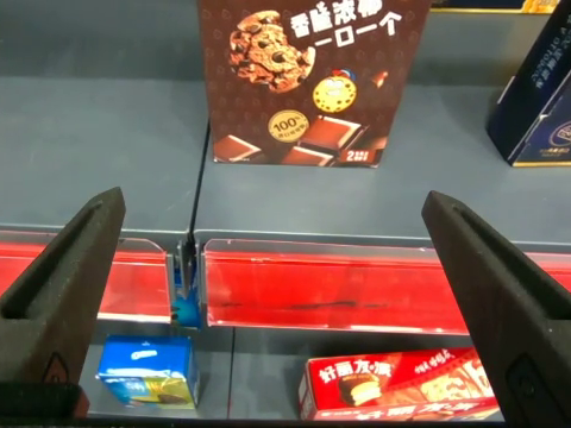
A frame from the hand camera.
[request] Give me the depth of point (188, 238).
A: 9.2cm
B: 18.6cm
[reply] B
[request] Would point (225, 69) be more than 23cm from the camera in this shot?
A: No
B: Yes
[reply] A
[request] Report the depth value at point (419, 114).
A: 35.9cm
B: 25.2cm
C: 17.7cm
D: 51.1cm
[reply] B
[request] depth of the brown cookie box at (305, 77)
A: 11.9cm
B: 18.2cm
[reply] B
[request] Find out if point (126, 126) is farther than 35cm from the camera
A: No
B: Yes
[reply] A
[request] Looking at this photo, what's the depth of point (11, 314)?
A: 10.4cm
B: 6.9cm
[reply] B
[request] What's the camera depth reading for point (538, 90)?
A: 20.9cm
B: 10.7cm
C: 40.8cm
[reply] A
